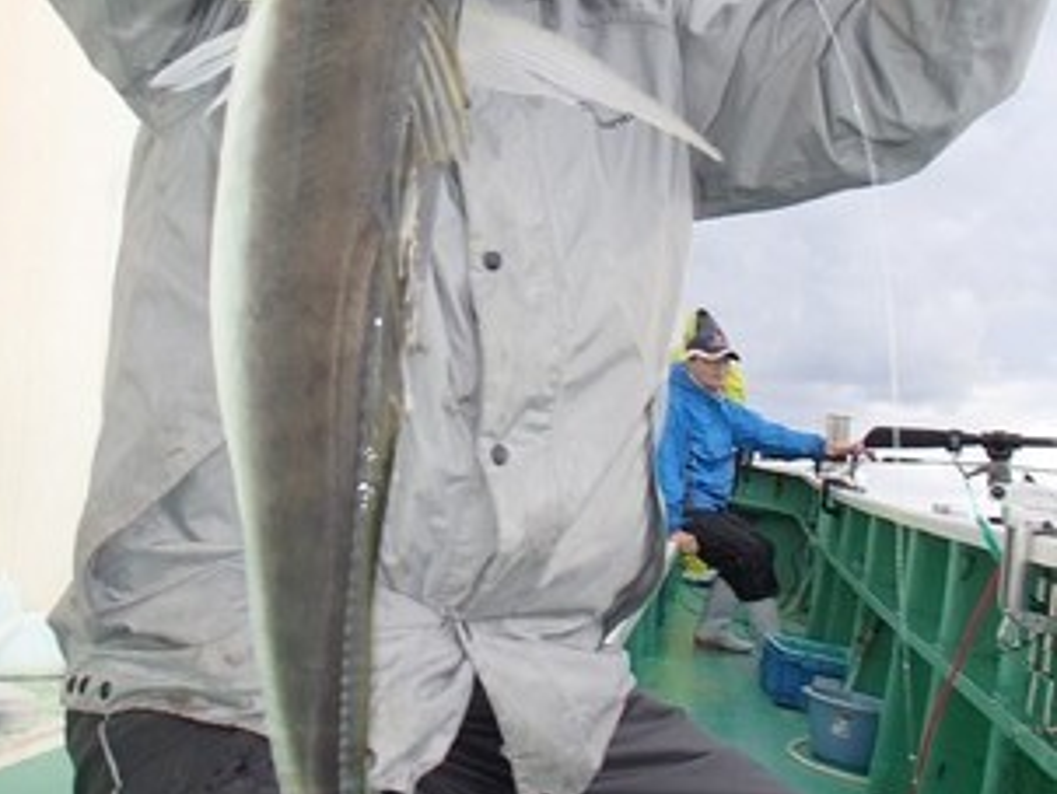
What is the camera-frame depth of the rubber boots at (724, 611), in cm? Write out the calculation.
Edge pixels: (719, 577), (719, 651)
Actual size parallel to the image plane ≈ 29.4 cm
Apparent size = 651 − 577 = 74 px
Focal length ≈ 1360 px
Depth = focal length × actual size / apparent size = 1360 × 29.4 / 74 = 540.3 cm
